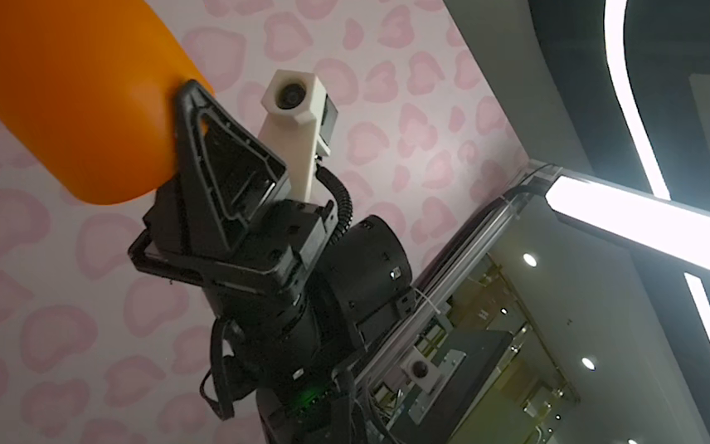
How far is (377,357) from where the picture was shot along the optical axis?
0.826 m

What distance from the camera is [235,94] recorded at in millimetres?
680

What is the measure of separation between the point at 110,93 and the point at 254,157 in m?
0.080

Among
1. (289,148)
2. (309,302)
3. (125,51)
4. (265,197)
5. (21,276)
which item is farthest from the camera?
(21,276)

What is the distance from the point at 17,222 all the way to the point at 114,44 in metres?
0.453

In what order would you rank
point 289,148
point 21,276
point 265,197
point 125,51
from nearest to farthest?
point 125,51 < point 265,197 < point 289,148 < point 21,276

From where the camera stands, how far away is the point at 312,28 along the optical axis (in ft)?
2.295

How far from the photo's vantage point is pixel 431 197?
83.9cm

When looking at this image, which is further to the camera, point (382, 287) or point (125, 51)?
point (382, 287)

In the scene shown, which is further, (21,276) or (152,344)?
(152,344)

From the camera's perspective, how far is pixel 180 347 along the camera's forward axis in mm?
734

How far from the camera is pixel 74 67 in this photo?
235 mm

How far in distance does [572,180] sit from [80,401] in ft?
2.233

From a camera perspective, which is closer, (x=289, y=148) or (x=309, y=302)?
(x=289, y=148)

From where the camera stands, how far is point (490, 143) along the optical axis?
0.867m

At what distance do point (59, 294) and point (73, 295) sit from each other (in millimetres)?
13

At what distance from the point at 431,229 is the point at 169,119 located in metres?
0.626

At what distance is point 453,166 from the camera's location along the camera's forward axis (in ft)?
2.770

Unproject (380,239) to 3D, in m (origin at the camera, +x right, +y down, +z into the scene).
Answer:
(0.019, 0.010, 0.393)

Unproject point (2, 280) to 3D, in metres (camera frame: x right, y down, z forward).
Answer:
(-0.354, 0.050, 0.629)

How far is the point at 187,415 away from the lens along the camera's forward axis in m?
0.760

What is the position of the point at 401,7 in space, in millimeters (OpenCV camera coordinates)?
(67, -279, 748)

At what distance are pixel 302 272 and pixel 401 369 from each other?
0.577 m
